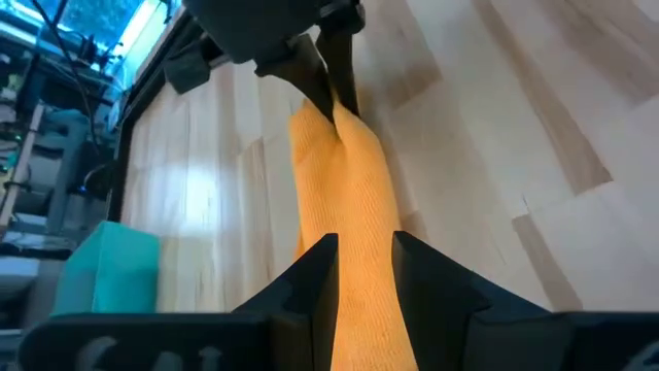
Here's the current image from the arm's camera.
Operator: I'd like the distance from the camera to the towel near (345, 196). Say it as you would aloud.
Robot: Twenty-two centimetres.
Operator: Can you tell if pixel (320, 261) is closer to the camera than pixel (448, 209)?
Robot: Yes.
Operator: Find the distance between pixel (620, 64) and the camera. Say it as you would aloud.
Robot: Fifteen centimetres.
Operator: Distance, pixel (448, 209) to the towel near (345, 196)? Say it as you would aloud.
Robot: Seven centimetres.
